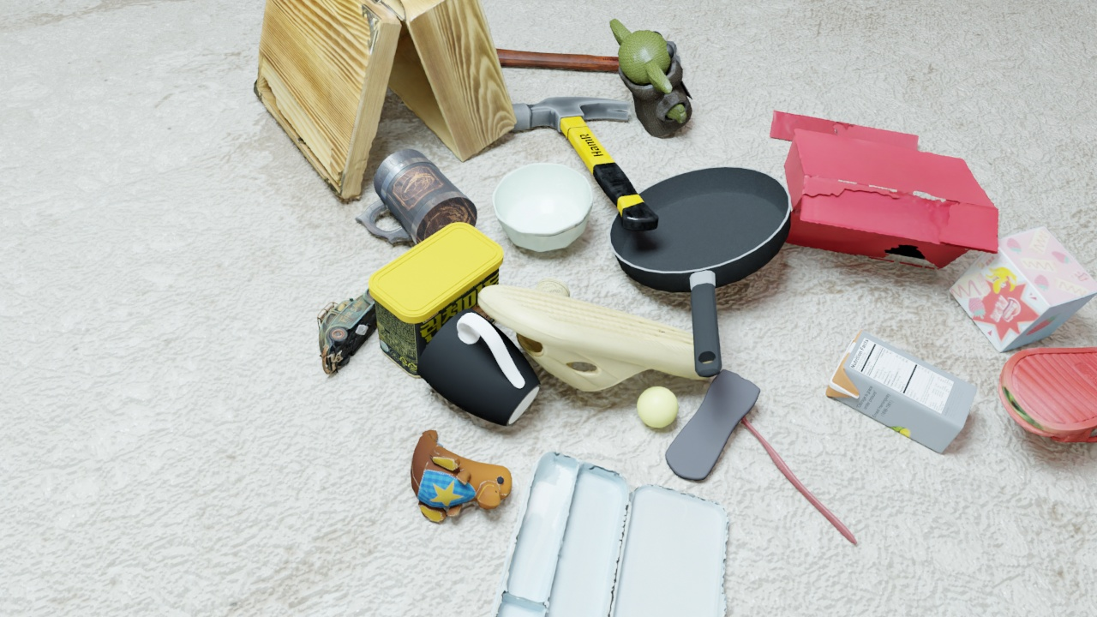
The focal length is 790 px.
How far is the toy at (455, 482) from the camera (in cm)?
71.3
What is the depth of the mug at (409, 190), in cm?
91.2
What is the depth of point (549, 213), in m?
0.891
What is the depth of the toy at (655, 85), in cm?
106.7
